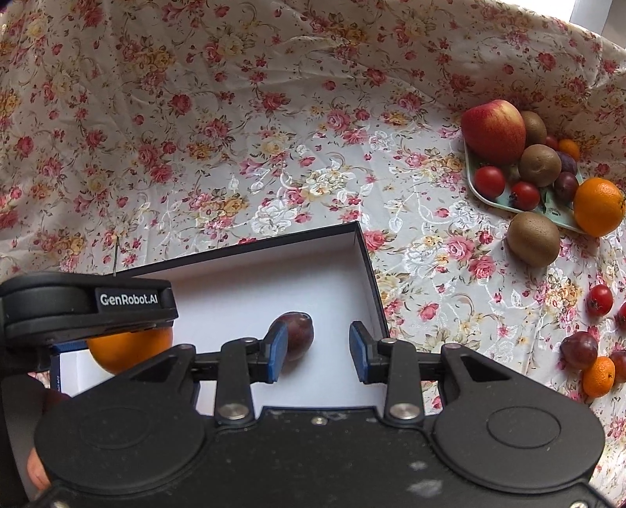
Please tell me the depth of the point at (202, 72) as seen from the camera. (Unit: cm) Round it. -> 25 cm
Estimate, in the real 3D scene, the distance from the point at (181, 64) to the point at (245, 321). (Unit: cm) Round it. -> 28 cm
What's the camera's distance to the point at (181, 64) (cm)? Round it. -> 24 cm
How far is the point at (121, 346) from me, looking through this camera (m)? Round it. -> 0.14 m
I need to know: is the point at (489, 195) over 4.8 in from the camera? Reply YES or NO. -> YES
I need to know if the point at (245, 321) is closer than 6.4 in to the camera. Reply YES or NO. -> NO
